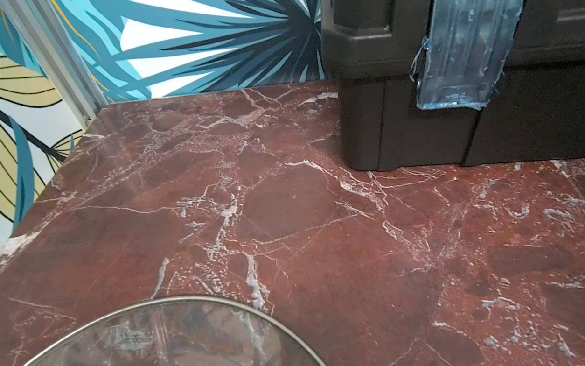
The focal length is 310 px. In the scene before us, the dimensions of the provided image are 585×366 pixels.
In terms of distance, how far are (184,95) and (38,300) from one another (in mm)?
264

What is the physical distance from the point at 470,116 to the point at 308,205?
0.134 meters

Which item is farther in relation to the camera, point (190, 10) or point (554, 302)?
point (190, 10)

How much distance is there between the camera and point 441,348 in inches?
6.64

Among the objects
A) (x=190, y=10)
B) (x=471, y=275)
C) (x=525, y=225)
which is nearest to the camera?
(x=471, y=275)

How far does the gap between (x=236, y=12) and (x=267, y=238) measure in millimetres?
277

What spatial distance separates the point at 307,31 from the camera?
0.398 m

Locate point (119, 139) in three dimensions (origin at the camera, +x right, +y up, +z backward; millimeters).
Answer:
(-192, 44, -359)

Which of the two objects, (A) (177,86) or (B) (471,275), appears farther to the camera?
(A) (177,86)

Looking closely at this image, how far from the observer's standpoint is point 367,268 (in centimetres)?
20.9

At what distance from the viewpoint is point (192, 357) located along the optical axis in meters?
0.182

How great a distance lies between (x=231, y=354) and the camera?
7.12 inches

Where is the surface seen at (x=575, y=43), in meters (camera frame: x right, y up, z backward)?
(0.162, 0.074, -0.179)

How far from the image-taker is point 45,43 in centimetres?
39.1

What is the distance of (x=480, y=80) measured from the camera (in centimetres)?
19.3

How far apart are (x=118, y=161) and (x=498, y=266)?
1.145ft

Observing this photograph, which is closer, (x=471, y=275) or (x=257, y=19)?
(x=471, y=275)

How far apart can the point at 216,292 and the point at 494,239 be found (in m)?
0.195

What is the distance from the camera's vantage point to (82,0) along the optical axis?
38.4 cm

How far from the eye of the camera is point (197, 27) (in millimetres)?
399

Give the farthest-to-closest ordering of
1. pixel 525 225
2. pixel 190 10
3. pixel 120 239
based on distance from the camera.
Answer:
1. pixel 190 10
2. pixel 120 239
3. pixel 525 225

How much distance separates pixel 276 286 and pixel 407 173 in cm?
14.4

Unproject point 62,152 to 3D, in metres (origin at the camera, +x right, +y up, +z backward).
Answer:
(-0.299, 0.036, -0.420)
